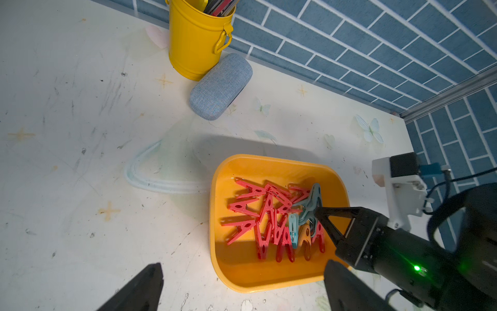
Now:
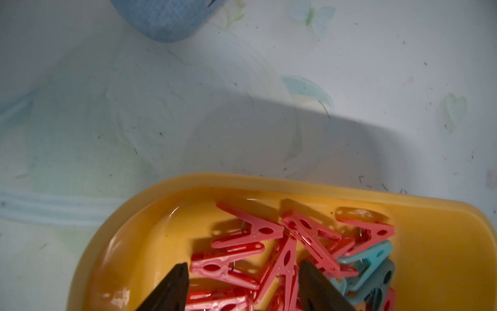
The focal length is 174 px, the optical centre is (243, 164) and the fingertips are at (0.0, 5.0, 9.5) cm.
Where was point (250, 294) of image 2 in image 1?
[256, 218]
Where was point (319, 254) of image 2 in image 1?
[283, 199]
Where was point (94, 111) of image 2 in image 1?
[183, 146]
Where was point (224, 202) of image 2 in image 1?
[239, 180]
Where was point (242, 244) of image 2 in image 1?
[249, 196]
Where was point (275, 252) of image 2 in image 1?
[263, 202]
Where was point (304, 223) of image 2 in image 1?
[274, 187]
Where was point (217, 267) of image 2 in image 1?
[240, 206]
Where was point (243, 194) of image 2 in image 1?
[247, 175]
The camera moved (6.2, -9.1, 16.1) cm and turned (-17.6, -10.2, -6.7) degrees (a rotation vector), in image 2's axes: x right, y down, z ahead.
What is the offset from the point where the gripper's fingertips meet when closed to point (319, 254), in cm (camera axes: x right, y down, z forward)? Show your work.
In image 1: (283, 199)
Lens distortion: small
Corrected for the turn = (283, 199) rotated by (17.6, 10.2, 6.7) degrees = (315, 152)
Parallax in y = 152 - 254 = -102 px
Pixels from centre = 152 - 164 = -12 px
Depth = (focal length * move down - pixels from centre * move ahead) / parallax = (174 * (-9.1) - (-12) * 16.1) / (-102) = (-1583.4 - (-193.2)) / (-102) = -1390.2 / (-102) = 13.6 cm
Right of the camera: about 5.9 cm
Down from the camera: about 6.5 cm
From the fingertips = (right, down, depth) - fingertips = (5.9, 6.5, 13.6) - (0.0, 5.0, 9.5) = (5.9, 1.5, 4.1) cm
If I closed now, would that point be between the fingertips? no
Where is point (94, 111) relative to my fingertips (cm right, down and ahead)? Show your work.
In image 1: (183, 146)
Lens distortion: small
Corrected for the turn = (183, 146) rotated by (17.6, 10.2, 6.7) degrees = (218, 85)
Parallax in x = 218 - 94 = 124 px
Pixels from centre = 218 - 243 = -25 px
Depth = (focal length * move right - pixels from centre * move ahead) / parallax = (174 * 6.2 - (-25) * 16.1) / 124 = (1078.8 - (-402.5)) / 124 = 1481.3 / 124 = 11.9 cm
Right of the camera = (x - centre x) * depth / focal length = (94 - 243) * 11.9 / 174 = -10.2 cm
Down from the camera = (y - centre y) * depth / focal length = (111 - 164) * 11.9 / 174 = -3.6 cm
From the fingertips = (right, down, depth) - fingertips = (-10.2, -3.6, 11.9) - (0.0, 5.0, 9.5) = (-10.2, -8.6, 2.4) cm
If I closed now, would that point be between the fingertips? no
